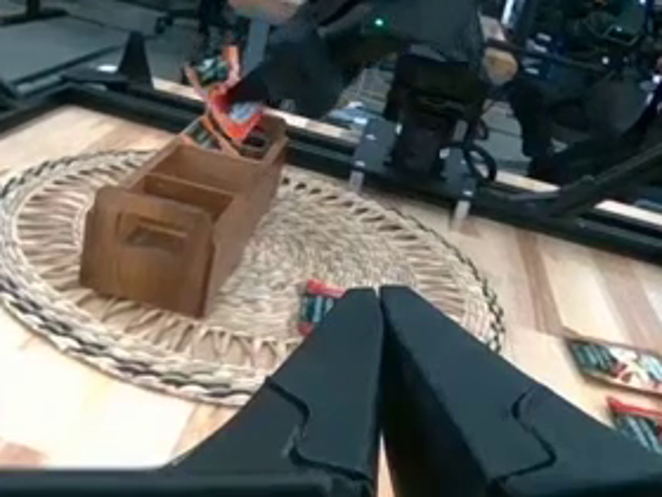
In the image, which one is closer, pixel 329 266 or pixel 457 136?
pixel 329 266

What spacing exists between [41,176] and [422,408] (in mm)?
566

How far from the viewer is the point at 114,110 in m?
0.779

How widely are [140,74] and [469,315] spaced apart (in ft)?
1.678

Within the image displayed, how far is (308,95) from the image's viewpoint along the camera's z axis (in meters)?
0.515

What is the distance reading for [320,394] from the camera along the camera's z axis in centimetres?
7.4

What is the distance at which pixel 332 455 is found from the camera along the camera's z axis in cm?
6.3

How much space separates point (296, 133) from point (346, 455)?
30.05 inches

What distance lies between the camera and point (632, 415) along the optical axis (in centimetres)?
48.4

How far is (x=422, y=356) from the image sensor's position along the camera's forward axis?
0.275 ft

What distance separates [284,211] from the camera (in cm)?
64.1

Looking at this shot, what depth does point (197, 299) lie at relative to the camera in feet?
1.486

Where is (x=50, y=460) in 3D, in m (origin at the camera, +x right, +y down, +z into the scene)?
(-0.122, 0.091, 0.336)

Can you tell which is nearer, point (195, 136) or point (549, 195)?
point (195, 136)

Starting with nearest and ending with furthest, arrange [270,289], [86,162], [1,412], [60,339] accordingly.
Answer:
[1,412]
[60,339]
[270,289]
[86,162]

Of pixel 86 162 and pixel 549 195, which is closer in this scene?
pixel 86 162

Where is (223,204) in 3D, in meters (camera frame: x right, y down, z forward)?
(-0.072, -0.030, 0.513)

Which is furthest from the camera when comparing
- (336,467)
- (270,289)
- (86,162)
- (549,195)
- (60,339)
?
(549,195)

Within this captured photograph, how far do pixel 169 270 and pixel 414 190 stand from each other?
14.37 inches

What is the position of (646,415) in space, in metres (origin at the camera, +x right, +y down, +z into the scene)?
(0.196, 0.103, 0.487)

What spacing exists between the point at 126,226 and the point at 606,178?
0.482 meters

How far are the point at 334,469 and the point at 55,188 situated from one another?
0.561 metres

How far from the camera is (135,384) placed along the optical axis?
1.298 ft
